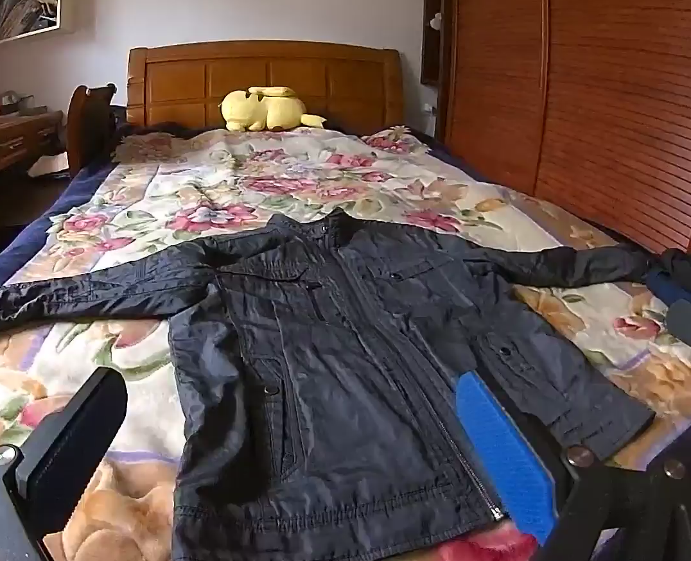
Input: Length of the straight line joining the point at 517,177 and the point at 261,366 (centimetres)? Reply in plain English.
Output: Close to 124.3 centimetres.
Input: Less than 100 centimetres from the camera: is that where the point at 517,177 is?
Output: No
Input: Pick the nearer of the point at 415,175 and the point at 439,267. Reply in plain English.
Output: The point at 439,267, I think.
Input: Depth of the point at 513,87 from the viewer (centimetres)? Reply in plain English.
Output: Depth: 125.1 centimetres.
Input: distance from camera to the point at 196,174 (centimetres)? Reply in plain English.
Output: It's about 119.1 centimetres away.
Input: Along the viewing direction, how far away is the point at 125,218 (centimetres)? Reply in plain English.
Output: It's 84.4 centimetres away.
